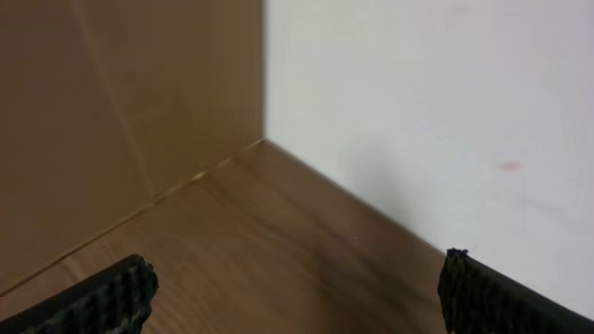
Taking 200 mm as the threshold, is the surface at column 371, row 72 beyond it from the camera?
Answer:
yes
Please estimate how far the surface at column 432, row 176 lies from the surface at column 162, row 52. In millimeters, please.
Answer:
355 mm
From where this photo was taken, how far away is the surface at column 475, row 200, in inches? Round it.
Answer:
14 in
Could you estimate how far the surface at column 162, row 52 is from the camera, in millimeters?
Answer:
347 mm
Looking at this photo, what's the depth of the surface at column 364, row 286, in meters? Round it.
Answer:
0.38 m
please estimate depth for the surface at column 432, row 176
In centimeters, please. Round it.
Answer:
37 cm
